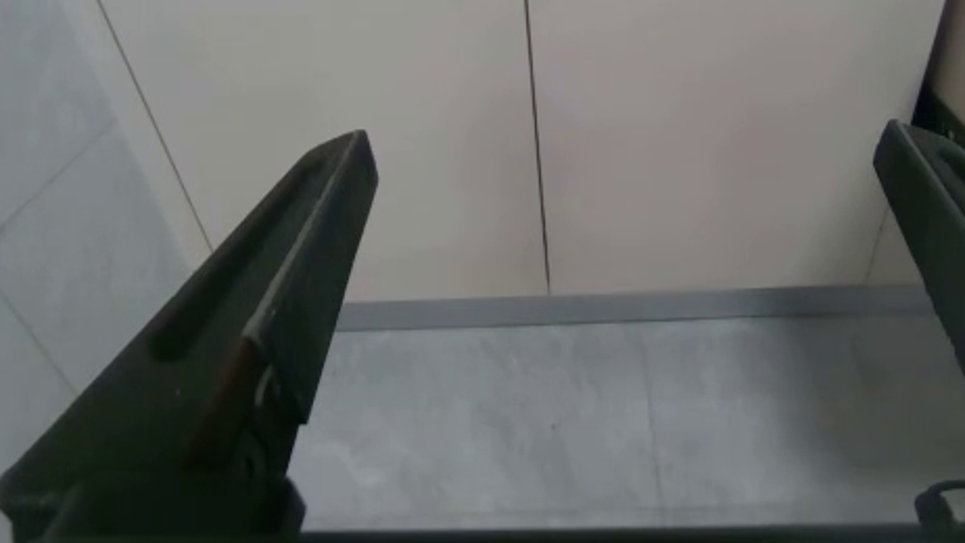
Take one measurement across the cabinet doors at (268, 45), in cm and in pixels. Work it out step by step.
Physical span ≈ 41.1 cm
Opposite edges: (126, 55), (526, 27)
Apparent span = √((526 - 126)² + (55 - 27)²) = 401 px
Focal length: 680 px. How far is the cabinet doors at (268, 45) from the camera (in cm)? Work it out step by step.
Depth = focal length · physical span / apparent span = 680 · 41.1 / 401 = 69.7 cm
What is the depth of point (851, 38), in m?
0.692
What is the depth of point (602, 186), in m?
0.800
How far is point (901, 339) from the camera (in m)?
0.976
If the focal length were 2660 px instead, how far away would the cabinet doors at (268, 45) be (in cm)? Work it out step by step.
Depth = focal length · physical span / apparent span = 2660 · 41.1 / 401 = 272.6 cm
